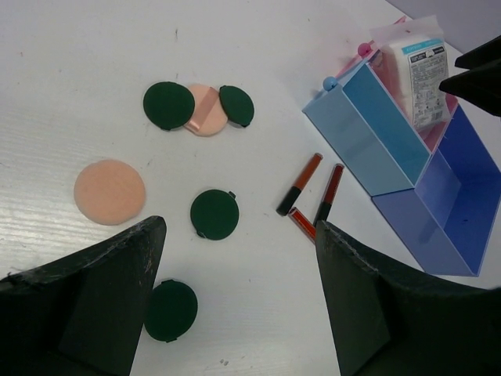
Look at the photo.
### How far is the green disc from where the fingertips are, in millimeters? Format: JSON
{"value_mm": 179}

